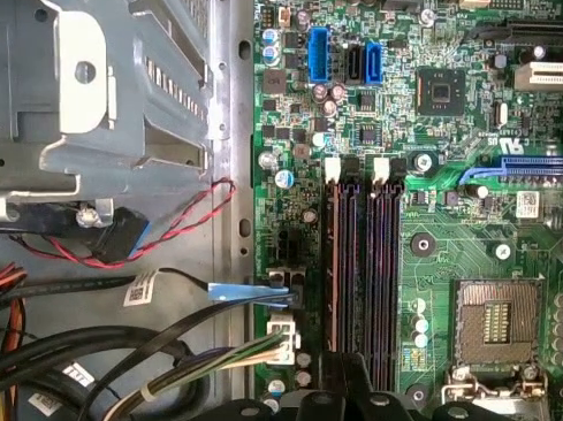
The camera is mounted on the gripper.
Q1. How wide is the CPU socket, so I know how far to open the claw? No need to be exact.
A1. 4 centimetres

Q2. If I'm looking through this camera, how far away is the CPU socket? No need to be exact.
A2. 22 centimetres

Q3. For this image, determine the depth of the metal drive cage. No need to be exact.
A3. 7 centimetres

